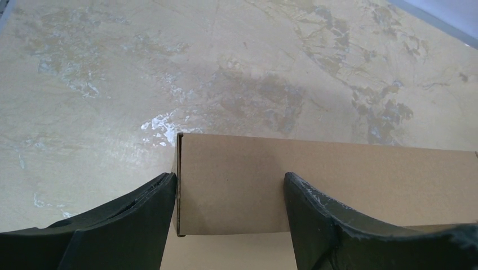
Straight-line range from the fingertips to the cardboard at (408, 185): 14 centimeters.
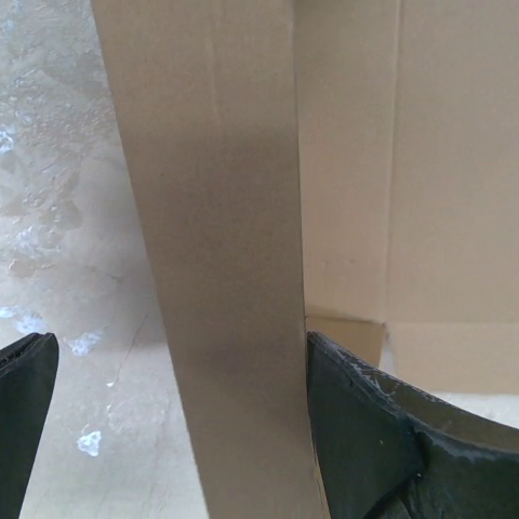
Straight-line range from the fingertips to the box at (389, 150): 20 centimeters.
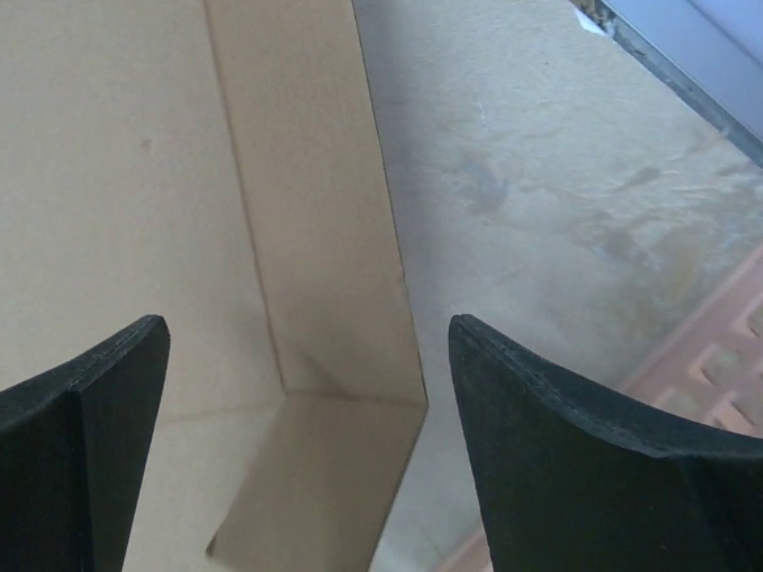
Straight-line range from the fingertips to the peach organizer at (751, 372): 14 centimeters.
